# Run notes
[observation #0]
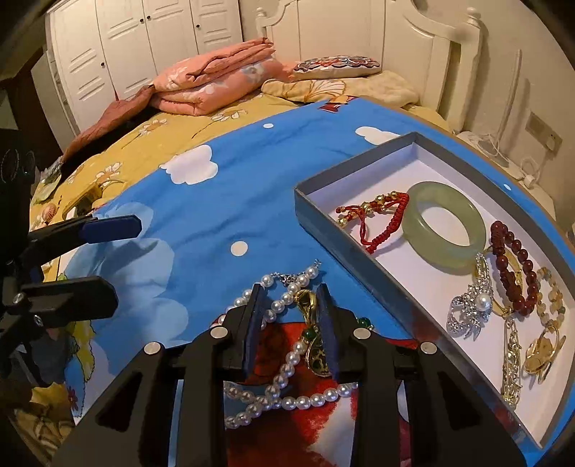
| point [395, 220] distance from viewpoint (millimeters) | 133 |
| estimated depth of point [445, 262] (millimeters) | 123 |
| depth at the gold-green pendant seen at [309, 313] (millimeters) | 121 |
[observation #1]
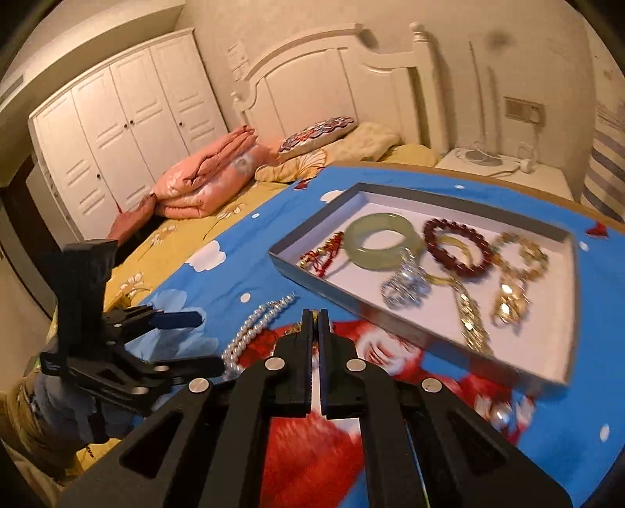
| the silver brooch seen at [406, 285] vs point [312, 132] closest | silver brooch seen at [406, 285] |
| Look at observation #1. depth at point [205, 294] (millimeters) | 280 |
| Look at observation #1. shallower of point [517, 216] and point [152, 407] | point [152, 407] |
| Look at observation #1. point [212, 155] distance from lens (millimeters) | 1009 |
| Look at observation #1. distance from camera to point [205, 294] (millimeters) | 280 |
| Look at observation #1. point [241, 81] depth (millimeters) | 1418 |
